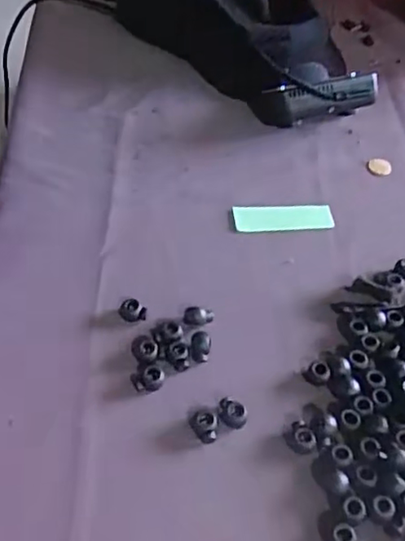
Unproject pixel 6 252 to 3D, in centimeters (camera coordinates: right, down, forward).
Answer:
(-14.2, -1.3, 43.4)

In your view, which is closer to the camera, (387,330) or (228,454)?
(228,454)

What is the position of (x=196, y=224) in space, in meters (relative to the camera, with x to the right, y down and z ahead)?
(-0.005, -0.035, 0.462)

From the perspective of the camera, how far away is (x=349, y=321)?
41.3 cm

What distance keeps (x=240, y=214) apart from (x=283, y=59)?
186 millimetres

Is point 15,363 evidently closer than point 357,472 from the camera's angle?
No

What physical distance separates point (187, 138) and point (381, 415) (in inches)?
11.35

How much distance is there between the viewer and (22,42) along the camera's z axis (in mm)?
697

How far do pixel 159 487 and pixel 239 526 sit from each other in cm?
5.0

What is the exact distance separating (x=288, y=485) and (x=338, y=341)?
10.6 centimetres

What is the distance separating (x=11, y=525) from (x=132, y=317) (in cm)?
14.7

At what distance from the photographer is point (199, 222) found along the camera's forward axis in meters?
0.46

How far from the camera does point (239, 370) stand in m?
0.39

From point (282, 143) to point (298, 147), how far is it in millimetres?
15

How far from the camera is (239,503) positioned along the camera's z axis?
345mm

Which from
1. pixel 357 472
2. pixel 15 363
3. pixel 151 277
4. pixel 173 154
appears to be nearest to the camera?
pixel 357 472

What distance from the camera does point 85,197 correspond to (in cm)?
48.1

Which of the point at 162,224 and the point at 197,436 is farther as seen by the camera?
the point at 162,224

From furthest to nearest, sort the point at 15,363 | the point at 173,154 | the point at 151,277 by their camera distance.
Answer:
1. the point at 173,154
2. the point at 151,277
3. the point at 15,363

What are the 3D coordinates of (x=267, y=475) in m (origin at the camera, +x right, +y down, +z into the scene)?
(0.038, 0.119, 0.355)

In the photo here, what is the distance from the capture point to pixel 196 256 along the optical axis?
44.3cm

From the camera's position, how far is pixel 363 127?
55.3 cm

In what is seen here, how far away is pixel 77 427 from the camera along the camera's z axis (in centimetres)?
36.4
